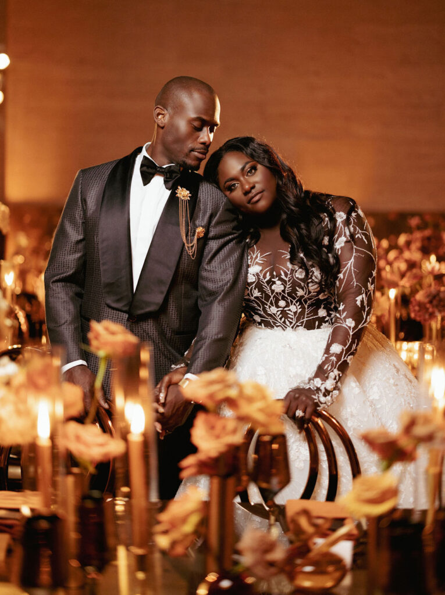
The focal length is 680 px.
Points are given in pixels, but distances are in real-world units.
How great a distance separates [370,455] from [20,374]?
124cm

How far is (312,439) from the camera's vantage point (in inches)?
68.7

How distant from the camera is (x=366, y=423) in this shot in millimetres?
2025

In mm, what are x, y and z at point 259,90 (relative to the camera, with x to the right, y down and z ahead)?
(310, -1751, 5738)

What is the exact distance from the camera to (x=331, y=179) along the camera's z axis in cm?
588

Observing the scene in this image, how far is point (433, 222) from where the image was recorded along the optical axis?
573 cm

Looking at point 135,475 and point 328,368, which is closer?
point 135,475

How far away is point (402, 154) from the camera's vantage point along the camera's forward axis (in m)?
5.81

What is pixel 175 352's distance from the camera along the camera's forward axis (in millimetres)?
2213

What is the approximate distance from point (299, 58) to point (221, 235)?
405cm

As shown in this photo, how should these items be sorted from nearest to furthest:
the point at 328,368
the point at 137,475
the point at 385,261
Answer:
the point at 137,475, the point at 328,368, the point at 385,261

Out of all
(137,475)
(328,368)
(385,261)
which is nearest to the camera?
(137,475)

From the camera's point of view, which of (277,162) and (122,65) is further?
(122,65)

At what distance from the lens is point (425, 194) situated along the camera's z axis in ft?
19.1

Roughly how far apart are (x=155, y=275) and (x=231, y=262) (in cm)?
24

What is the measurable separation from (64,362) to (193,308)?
442 mm

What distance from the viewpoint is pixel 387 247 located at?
5562 millimetres

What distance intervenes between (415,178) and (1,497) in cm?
514

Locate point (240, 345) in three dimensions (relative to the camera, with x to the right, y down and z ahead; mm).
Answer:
(59, 158, 2229)

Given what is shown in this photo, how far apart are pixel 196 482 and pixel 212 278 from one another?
2.05 ft

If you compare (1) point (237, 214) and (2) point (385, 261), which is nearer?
(1) point (237, 214)

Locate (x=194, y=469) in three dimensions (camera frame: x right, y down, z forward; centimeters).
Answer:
(-4, 23, 91)

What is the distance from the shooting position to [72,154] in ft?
19.0
